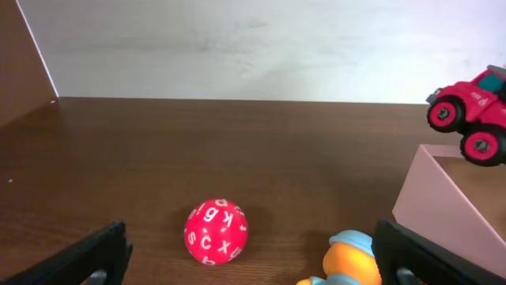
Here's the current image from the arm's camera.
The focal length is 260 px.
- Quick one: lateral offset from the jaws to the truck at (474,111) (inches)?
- 7.3in to the right
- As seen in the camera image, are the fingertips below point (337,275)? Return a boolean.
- false
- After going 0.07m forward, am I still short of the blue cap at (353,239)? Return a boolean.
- true
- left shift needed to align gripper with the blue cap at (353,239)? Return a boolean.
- false
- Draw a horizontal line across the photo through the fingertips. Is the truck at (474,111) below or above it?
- above
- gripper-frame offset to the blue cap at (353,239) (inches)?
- 3.6in to the right, then 4.3in down, then 3.9in forward
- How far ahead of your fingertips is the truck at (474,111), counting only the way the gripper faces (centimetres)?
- 13.2cm
